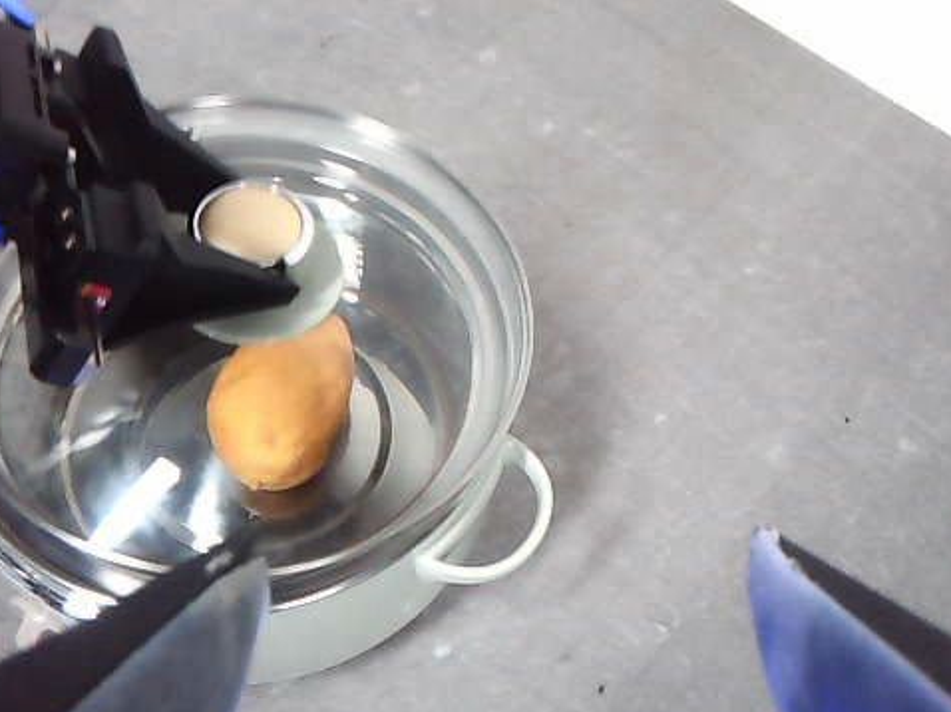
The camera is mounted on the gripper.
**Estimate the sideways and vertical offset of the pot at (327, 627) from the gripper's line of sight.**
Left by 0.076 meters and down by 0.161 meters.

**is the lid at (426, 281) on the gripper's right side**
No.

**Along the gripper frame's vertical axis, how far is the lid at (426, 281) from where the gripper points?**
Down by 0.042 meters.

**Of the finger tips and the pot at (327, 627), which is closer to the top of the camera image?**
The finger tips.

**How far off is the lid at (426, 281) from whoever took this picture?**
Approximately 0.436 meters.

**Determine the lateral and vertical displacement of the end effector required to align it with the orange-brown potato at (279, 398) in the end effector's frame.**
Left by 0.106 meters and down by 0.086 meters.

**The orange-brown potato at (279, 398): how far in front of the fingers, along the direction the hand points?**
Approximately 0.266 meters.

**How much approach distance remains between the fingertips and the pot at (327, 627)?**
Approximately 0.197 meters.

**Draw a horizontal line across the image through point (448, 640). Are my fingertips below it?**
No.

